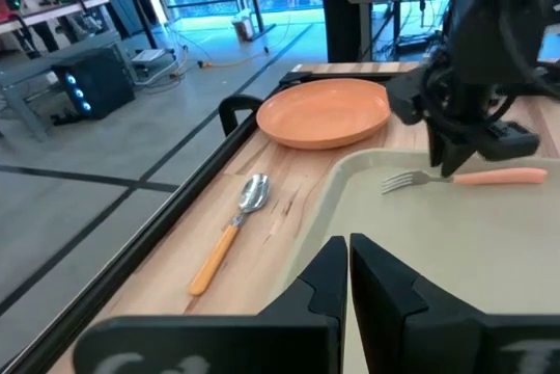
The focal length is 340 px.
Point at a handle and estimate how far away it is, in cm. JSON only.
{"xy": [201, 281], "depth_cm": 36.9}
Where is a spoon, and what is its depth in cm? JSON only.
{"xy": [256, 187], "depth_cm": 47.0}
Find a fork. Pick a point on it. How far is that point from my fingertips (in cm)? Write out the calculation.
Where the fingertips would meet: pixel (345, 249), depth ≈ 11.0 cm
Fork: pixel (512, 176), depth ≈ 42.7 cm
Ahead = object depth − fingertip depth = 42.7 − 11.0 = 31.7 cm
Right of the fingertips ≈ 24.4 cm
Down from the fingertips ≈ -3.7 cm
Straight-line distance = √(ahead² + right² + down²) = √(31.7² + 24.4² + (-3.7)²) = 40.2 cm
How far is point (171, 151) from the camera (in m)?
2.430
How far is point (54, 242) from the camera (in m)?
1.802
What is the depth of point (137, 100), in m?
3.374
